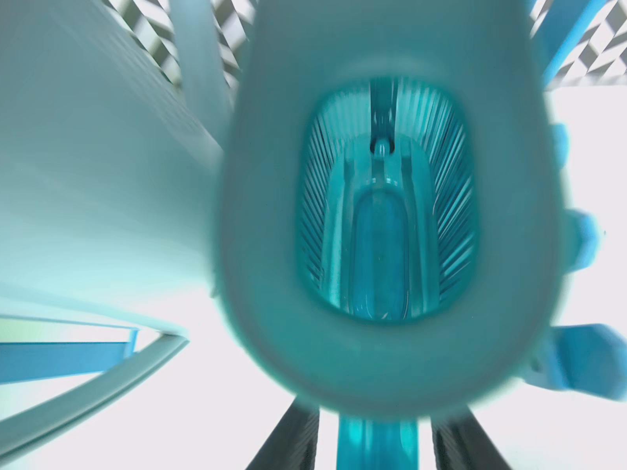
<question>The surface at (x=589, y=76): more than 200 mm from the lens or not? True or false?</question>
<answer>true</answer>
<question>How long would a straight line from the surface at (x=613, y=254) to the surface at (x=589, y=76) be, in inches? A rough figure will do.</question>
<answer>About 9 in apart.</answer>
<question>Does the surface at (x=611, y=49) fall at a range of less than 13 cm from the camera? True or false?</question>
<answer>false</answer>
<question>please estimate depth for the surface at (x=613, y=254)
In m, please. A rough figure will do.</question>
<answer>0.23 m or so.</answer>
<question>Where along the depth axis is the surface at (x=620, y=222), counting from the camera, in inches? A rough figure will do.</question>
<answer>9 in from the camera.</answer>
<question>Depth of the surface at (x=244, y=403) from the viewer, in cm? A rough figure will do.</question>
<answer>The surface at (x=244, y=403) sits about 24 cm away.</answer>
